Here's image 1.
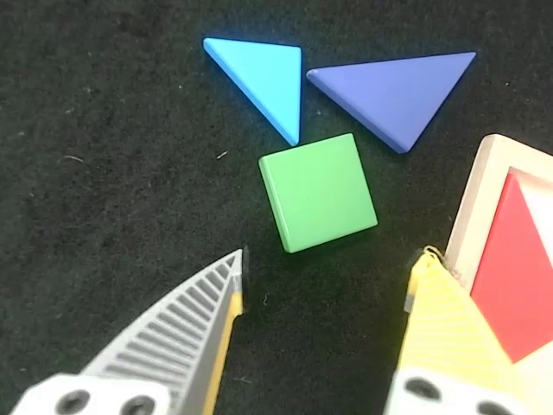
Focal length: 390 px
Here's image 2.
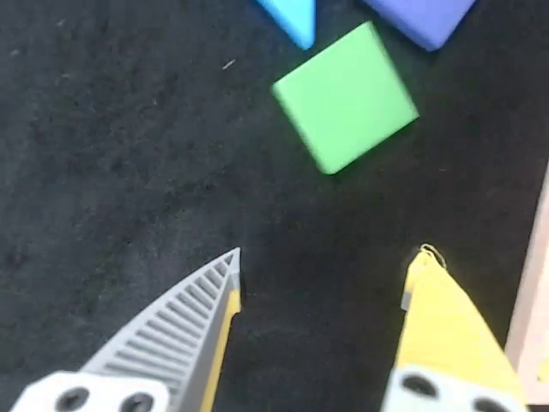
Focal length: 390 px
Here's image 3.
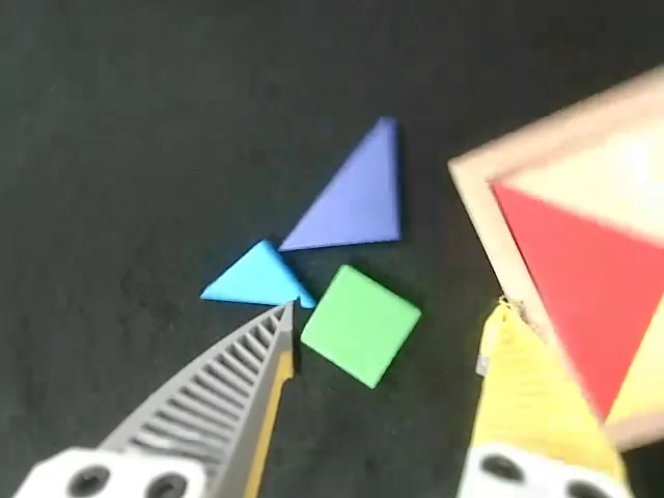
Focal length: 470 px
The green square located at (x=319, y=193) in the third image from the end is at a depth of 13.9 centimetres.
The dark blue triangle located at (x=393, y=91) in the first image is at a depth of 14.4 centimetres.
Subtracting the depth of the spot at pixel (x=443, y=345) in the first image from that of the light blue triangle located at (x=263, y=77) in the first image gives 4.7 centimetres.
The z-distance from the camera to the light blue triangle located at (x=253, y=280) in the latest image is 18.5 centimetres.
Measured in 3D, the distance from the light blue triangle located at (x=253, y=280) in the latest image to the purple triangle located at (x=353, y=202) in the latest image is 4.9 centimetres.
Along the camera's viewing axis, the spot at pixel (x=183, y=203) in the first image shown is 14.0 centimetres out.
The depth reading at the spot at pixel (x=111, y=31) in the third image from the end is 13.6 centimetres.
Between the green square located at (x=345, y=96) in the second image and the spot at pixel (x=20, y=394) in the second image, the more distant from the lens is the spot at pixel (x=20, y=394) in the second image.
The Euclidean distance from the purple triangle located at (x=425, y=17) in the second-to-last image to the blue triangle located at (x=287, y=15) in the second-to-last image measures 4.3 centimetres.
